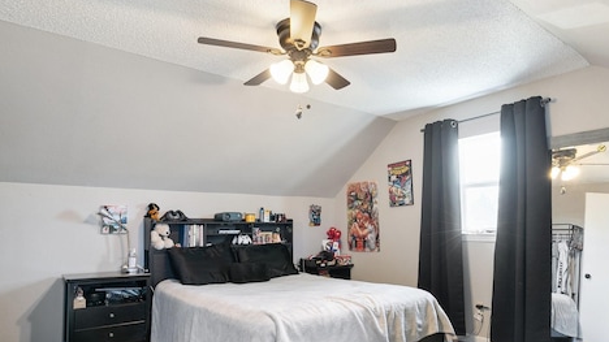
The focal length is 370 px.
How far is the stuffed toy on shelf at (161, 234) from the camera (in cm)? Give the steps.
Edges: (162, 222), (162, 249)
True size ≈ 28.7 cm
Apparent size = 249 - 222 = 27 px
Distance = focal length × true size / apparent size = 370 × 28.7 / 27 = 393.3 cm
